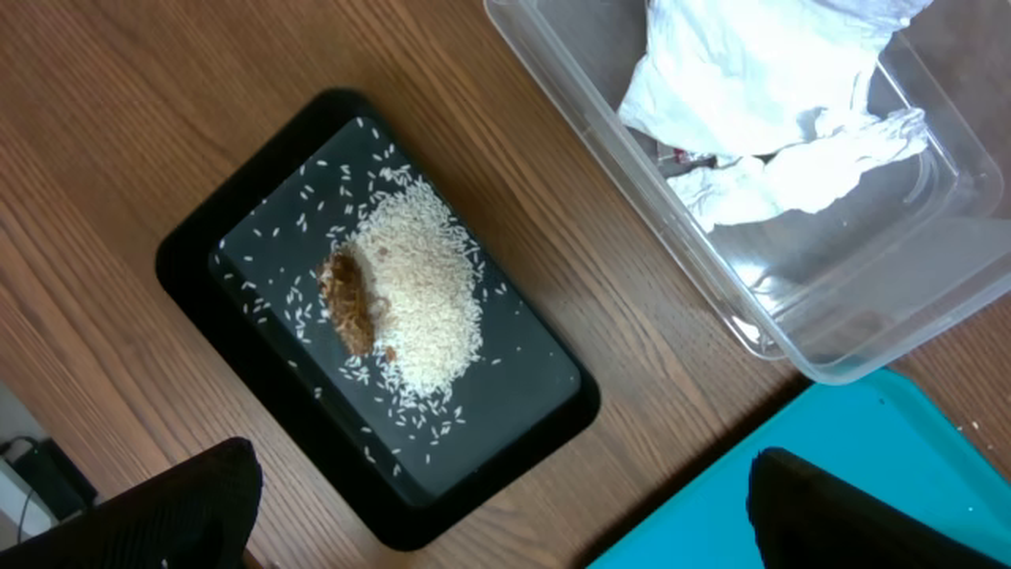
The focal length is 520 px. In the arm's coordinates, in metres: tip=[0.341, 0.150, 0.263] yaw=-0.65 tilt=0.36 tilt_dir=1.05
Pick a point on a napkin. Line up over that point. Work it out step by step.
Napkin: pixel (759, 95)
Going straight down, the gripper lands at: (523, 298)
Error right in the picture ≈ 0.139 m
Error up in the picture ≈ 0.127 m
Picture right, in the arm's axes = (cos(yaw), sin(yaw)) = (cos(-0.65), sin(-0.65)) = (0.796, -0.605)
Picture up, in the arm's axes = (-sin(yaw), cos(yaw)) = (0.605, 0.796)
Move = error right * picture right + error up * picture up = 0.139 * (0.796, -0.605) + 0.127 * (0.605, 0.796) = (0.187, 0.017) m
Goal = tip + move = (0.341, 0.150) + (0.187, 0.017) = (0.528, 0.167) m
Distance to move = sqrt(0.187^2 + 0.017^2) = 0.188 m
Already lined up (within 0.02 m)? 0.188 >= 0.02, so no
